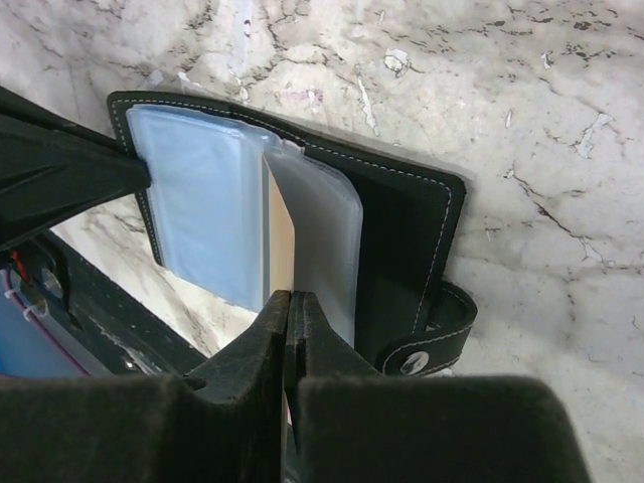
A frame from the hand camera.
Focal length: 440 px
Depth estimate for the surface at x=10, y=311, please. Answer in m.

0.525 m or so.

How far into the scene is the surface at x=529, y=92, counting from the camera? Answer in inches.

It's about 4.7 in away.

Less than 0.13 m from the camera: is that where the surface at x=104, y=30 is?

No.

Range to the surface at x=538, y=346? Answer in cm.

Estimated at 14.8 cm.

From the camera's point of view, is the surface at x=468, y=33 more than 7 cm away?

Yes.

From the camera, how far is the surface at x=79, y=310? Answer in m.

Around 0.374 m.

